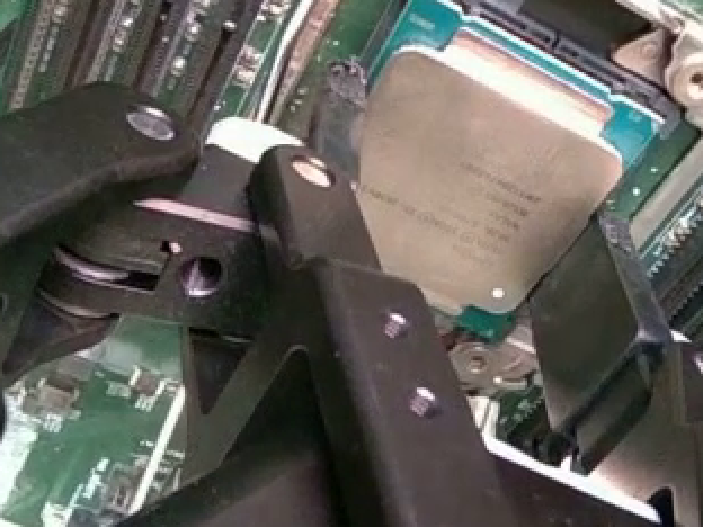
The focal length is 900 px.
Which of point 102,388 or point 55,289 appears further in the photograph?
point 102,388

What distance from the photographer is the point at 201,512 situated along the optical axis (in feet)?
0.217

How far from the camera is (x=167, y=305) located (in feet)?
0.361

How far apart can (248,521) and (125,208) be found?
0.047 meters

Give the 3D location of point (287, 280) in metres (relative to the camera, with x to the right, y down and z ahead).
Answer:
(-0.007, 0.002, 0.095)

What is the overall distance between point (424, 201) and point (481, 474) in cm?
8.3

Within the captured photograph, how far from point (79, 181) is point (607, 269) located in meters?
0.082

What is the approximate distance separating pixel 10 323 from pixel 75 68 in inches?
2.55

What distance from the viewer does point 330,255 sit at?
96mm

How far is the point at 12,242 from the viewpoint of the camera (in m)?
0.082

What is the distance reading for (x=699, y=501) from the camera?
0.089 m

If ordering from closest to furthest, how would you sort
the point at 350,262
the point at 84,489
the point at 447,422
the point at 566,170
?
the point at 447,422 < the point at 350,262 < the point at 566,170 < the point at 84,489

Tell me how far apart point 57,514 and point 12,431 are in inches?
1.16

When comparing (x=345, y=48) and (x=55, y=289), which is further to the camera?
(x=345, y=48)

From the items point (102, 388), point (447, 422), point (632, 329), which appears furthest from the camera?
point (102, 388)

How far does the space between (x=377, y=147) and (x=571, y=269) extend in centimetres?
3.9

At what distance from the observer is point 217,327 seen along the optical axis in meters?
0.114

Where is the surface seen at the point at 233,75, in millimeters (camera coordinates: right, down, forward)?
(-20, -31, 150)

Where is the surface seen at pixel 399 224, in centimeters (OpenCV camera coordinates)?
(0.8, -0.7, 15.4)

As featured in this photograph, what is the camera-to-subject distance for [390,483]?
2.66 inches

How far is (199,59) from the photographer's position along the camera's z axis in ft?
0.484

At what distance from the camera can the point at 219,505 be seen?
0.221 feet
